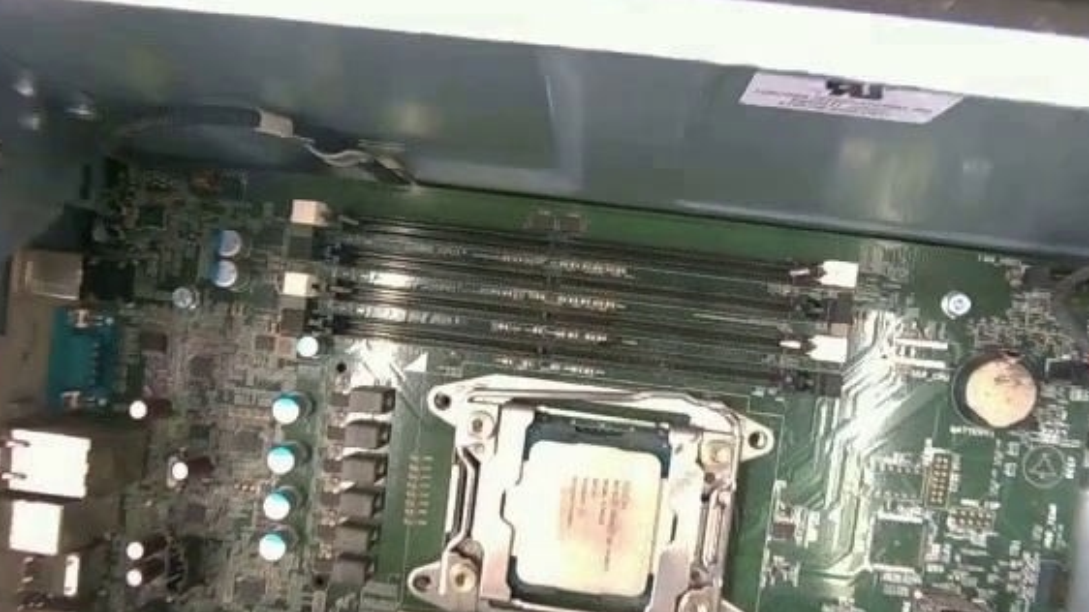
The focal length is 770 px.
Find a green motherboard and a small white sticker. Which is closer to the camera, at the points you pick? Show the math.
Green motherboard: at (894, 558), depth ≈ 23.0 cm
Small white sticker: at (777, 91), depth ≈ 11.8 cm
Comparison: 11.8 < 23.0
Answer: small white sticker
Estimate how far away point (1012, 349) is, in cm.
22.5
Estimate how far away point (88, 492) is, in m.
0.21
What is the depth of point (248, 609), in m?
0.24
